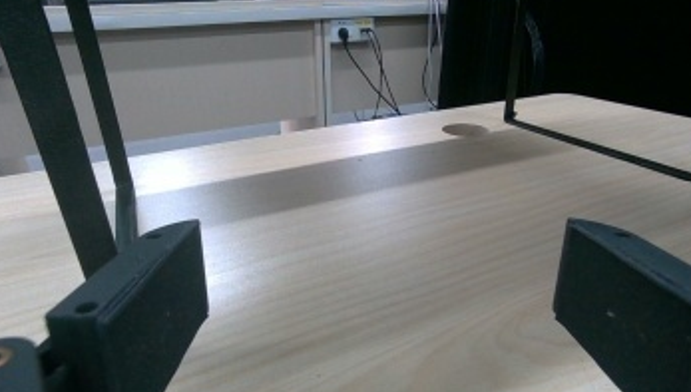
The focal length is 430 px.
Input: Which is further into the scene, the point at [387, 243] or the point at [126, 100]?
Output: the point at [126, 100]
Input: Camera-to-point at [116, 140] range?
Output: 41.0cm
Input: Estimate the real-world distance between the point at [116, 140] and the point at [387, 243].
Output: 27.8cm
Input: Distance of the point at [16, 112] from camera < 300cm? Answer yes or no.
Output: yes
